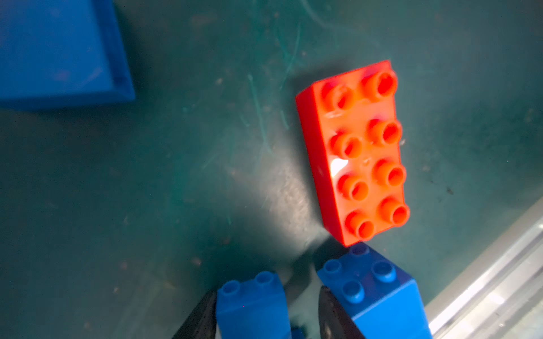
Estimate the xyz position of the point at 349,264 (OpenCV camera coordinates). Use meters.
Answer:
(0.043, 0.042, 0.100)

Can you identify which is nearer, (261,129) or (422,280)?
(261,129)

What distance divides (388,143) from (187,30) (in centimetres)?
8.9

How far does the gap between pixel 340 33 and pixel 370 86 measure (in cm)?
3.1

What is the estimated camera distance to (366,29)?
3.36 inches

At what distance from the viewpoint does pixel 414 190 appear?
0.358 feet

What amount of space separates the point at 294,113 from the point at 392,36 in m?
0.057

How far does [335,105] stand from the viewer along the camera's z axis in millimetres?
72

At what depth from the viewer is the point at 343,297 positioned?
0.087 m

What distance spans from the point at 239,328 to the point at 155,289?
4.5cm

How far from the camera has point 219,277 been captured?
97 millimetres

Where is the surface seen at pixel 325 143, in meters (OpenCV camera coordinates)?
(0.023, -0.013, 0.076)

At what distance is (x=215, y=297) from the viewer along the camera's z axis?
86mm

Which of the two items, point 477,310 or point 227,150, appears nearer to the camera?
point 227,150

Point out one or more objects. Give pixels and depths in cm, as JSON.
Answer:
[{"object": "green mat", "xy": [176, 176], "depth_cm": 8.3}, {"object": "small blue brick", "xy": [252, 308], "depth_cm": 8.2}, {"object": "long red brick", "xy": [352, 152], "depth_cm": 7.7}]

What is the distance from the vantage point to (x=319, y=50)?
0.273 ft

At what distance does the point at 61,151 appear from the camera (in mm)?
73
